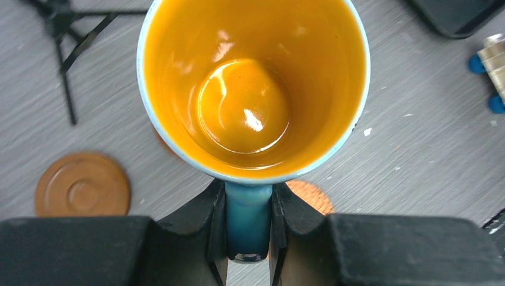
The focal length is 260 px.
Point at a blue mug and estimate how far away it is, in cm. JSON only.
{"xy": [253, 67], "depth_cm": 14.5}
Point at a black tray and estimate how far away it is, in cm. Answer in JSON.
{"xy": [457, 17], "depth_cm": 37.5}
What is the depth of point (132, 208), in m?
0.319
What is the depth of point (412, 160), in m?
0.348
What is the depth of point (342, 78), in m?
0.104
